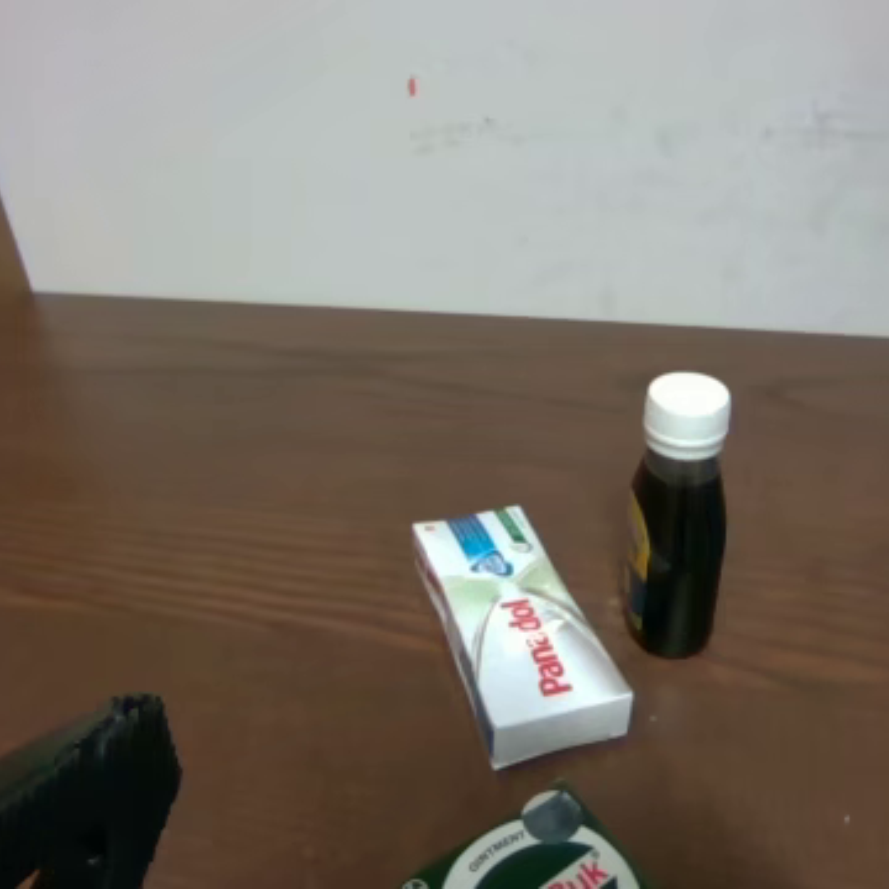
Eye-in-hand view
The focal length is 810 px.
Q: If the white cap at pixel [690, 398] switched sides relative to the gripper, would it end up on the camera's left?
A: Yes
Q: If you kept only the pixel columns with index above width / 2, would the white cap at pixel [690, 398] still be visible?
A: Yes
